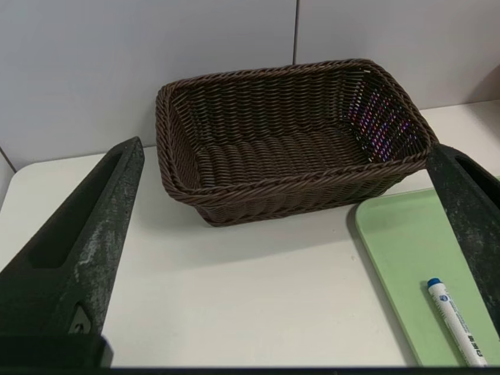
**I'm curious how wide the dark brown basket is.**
0.189 m.

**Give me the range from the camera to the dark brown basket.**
0.549 m.

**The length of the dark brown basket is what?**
0.298 m.

